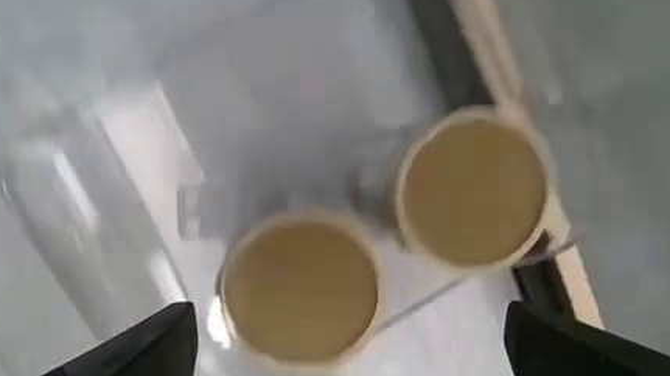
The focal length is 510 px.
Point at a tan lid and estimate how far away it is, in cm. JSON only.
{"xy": [302, 275], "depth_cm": 17.5}
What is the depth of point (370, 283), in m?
0.18
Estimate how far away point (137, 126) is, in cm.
27.3
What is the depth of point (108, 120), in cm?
27.1
